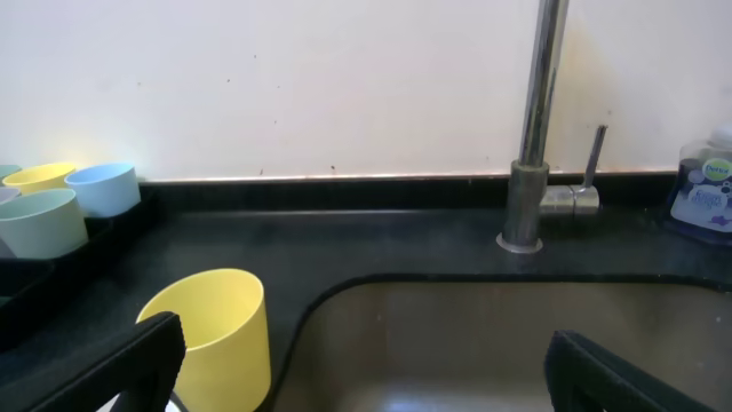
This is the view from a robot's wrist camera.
The left/right displacement of the faucet relative to the tool tip is 168 mm right.
The gripper's remaining advance to be level with the faucet is 316 mm.
